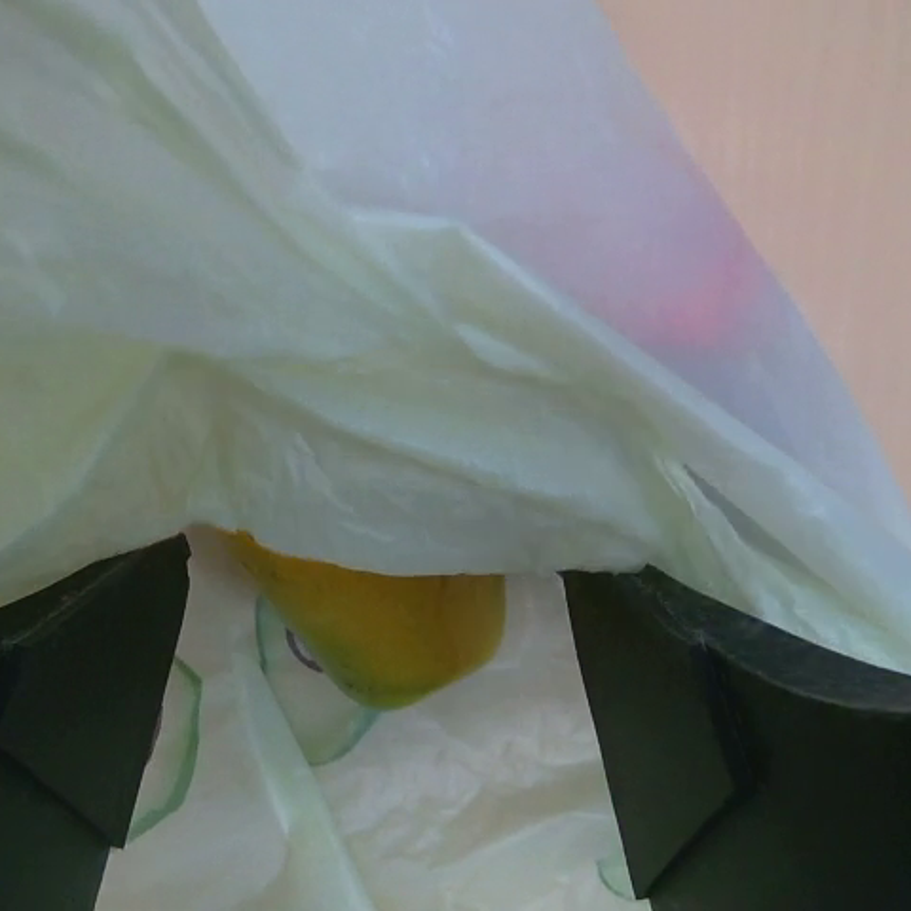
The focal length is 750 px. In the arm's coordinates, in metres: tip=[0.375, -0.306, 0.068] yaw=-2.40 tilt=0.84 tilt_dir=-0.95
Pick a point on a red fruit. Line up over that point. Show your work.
Red fruit: at (706, 306)
Spot straight below the gripper: (371, 541)
Gap right in the image ≈ 0.093 m
Gap up in the image ≈ 0.056 m
Image right, in the arm's axes = (cos(yaw), sin(yaw)) = (cos(-2.40), sin(-2.40)) = (-0.737, -0.675)
Image up, in the arm's axes = (-sin(yaw), cos(yaw)) = (0.675, -0.737)
Move = gap right · image right + gap up · image up = 0.093 · (-0.737, -0.675) + 0.056 · (0.675, -0.737) = (-0.031, -0.104) m
Target = tip + move = (0.375, -0.306) + (-0.031, -0.104) = (0.344, -0.410) m
Length of the move = √((-0.031)² + (-0.104)²) = 0.109 m
Lined up to begin with (within 0.02 m)? 0.109 ≥ 0.02, so no
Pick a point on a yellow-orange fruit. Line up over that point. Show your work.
Yellow-orange fruit: at (390, 629)
Spot straight below the gripper: (371, 541)
Gap right in the image ≈ 0.004 m
Gap up in the image ≈ -0.020 m
Image right, in the arm's axes = (cos(yaw), sin(yaw)) = (cos(-2.40), sin(-2.40)) = (-0.737, -0.675)
Image up, in the arm's axes = (-sin(yaw), cos(yaw)) = (0.675, -0.737)
Move = gap right · image right + gap up · image up = 0.004 · (-0.737, -0.675) + (-0.020) · (0.675, -0.737) = (-0.016, 0.012) m
Target = tip + move = (0.375, -0.306) + (-0.016, 0.012) = (0.359, -0.294) m
Length of the move = √((-0.016)² + 0.012²) = 0.02000 m
Lined up to begin with (within 0.02 m)? 0.02000 ≥ 0.02, so no
